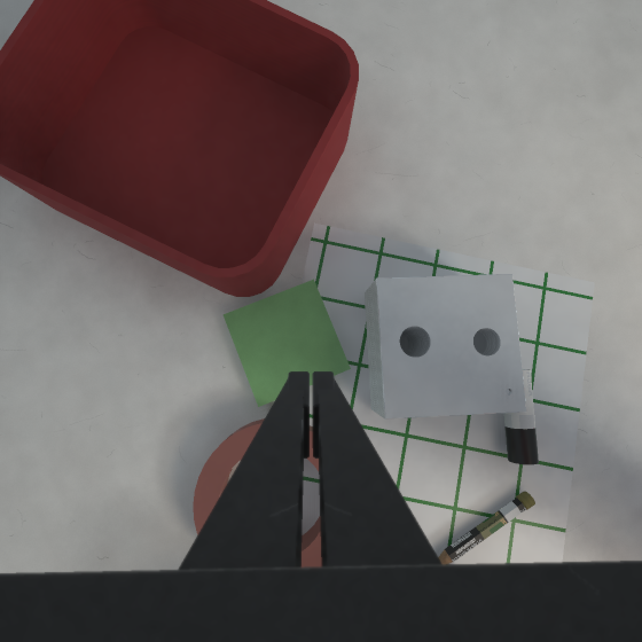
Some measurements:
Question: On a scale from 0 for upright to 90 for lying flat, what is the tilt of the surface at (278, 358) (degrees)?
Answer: 90°

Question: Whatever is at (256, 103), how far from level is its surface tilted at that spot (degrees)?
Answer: 0°

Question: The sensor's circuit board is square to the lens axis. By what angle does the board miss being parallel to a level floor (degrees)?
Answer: 7°

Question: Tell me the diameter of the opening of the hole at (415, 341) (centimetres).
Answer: 2.1cm

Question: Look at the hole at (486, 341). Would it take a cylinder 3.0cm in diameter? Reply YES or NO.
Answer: NO

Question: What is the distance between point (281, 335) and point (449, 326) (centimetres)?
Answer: 12.5cm

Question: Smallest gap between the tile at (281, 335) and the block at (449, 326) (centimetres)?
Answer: 1.6cm

